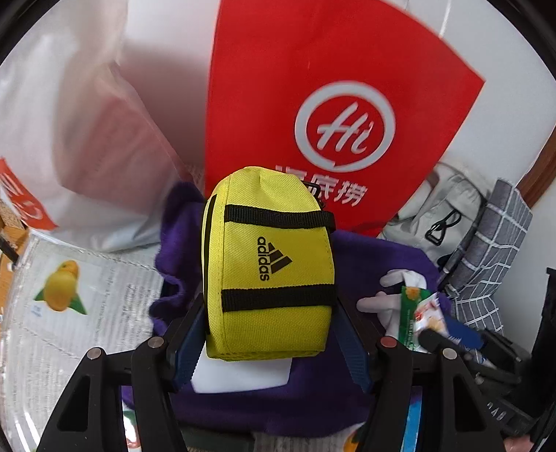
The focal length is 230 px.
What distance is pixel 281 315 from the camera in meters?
0.10

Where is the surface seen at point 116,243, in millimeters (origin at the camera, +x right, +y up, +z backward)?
(-163, -16, -186)

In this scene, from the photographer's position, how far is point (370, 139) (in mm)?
170

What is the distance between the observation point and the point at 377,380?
58mm

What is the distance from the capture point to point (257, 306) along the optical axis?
0.10 m

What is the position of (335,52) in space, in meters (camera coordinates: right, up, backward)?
(0.040, 0.119, -0.117)

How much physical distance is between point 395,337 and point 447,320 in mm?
66

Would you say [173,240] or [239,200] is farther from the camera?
[173,240]

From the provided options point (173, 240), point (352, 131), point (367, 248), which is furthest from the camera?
point (367, 248)

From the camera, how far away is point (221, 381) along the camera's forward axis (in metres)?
0.14

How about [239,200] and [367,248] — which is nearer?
[239,200]

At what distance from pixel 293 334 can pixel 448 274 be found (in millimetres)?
302

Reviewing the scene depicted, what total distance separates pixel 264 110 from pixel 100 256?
0.23 m

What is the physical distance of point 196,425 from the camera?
10.7cm

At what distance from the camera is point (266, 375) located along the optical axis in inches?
5.79

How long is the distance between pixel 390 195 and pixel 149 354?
0.25 m

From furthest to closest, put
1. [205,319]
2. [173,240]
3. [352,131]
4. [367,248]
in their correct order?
[367,248]
[173,240]
[352,131]
[205,319]

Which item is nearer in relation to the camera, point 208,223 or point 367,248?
point 208,223

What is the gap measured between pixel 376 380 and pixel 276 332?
0.05 m

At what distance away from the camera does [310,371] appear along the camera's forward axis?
18.6 centimetres

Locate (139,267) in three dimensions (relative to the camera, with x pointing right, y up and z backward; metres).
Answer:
(-0.149, -0.043, -0.206)

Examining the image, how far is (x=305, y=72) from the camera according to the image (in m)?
0.13

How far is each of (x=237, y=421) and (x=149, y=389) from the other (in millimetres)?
125
